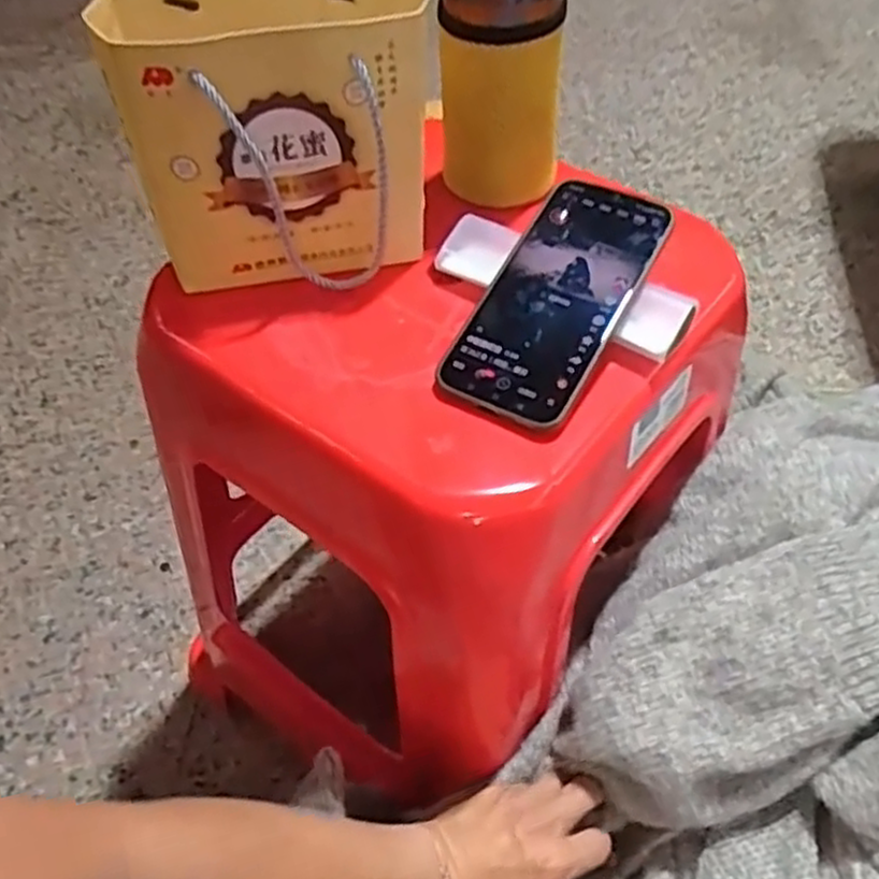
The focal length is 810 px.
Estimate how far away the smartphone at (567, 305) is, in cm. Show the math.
Opposite edges: (619, 190), (492, 413)
Physical size across the view ≈ 14.5 cm
Apparent size = √((619 - 492)² + (413 - 190)²) = 257 px
Distance = focal length · physical size / apparent size = 810 · 14.5 / 257 = 45.7 cm
